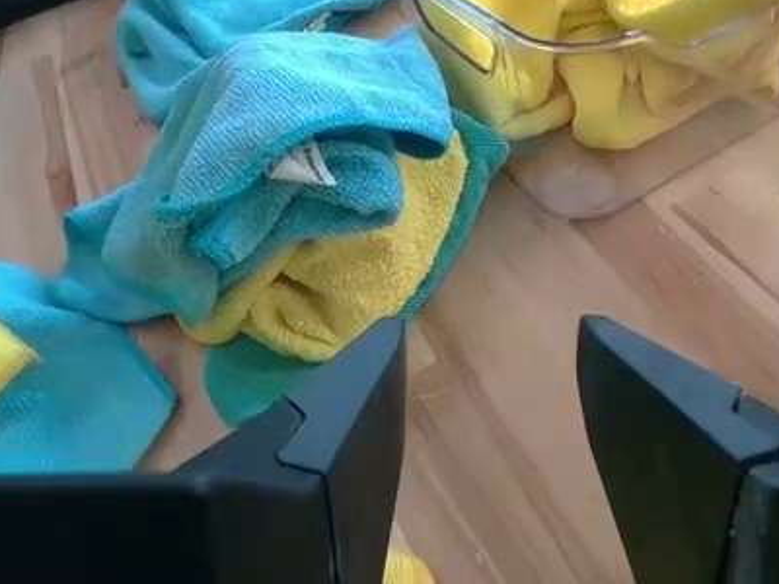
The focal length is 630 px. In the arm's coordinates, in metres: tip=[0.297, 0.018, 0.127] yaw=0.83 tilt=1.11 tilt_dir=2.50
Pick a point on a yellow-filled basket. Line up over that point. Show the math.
Yellow-filled basket: pixel (661, 0)
Spot straight below the gripper: (547, 567)
Error right in the picture ~ 0.085 m
Error up in the picture ~ 0.232 m
Picture right, in the arm's axes = (cos(yaw), sin(yaw)) = (cos(0.83), sin(0.83)) = (0.675, 0.738)
Picture up, in the arm's axes = (-sin(yaw), cos(yaw)) = (-0.738, 0.675)
Move = error right * picture right + error up * picture up = 0.085 * (0.675, 0.738) + 0.232 * (-0.738, 0.675) = (-0.114, 0.219) m
Goal = tip + move = (0.297, 0.018) + (-0.114, 0.219) = (0.183, 0.237) m
Distance to move = sqrt((-0.114)**2 + 0.219**2) = 0.247 m
Lined up before moving (within 0.02 m)? 0.247 >= 0.02, so no
